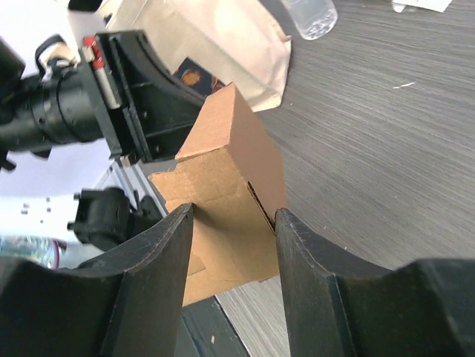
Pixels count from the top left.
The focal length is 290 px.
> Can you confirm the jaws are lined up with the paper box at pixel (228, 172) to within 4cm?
yes
